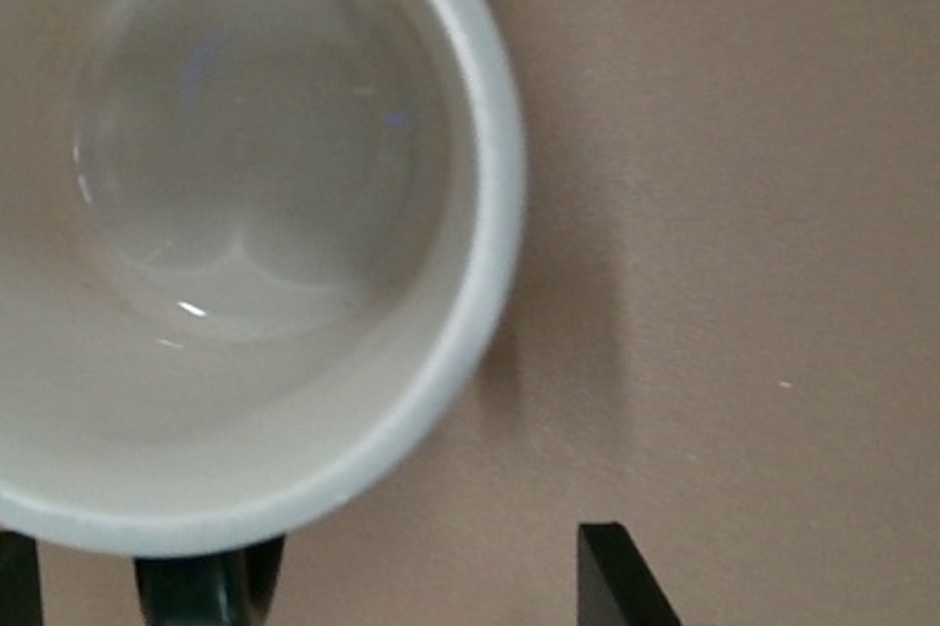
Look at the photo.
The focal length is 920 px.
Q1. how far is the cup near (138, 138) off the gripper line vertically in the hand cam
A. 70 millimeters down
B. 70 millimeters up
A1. B.

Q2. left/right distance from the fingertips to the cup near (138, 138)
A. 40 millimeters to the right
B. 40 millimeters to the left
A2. B.

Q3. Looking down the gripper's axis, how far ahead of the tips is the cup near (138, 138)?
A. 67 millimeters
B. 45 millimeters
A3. B.

